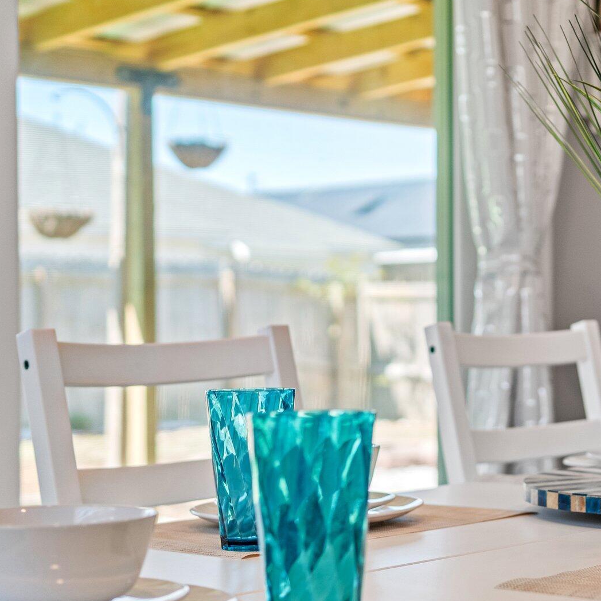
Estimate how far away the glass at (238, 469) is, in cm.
149.1
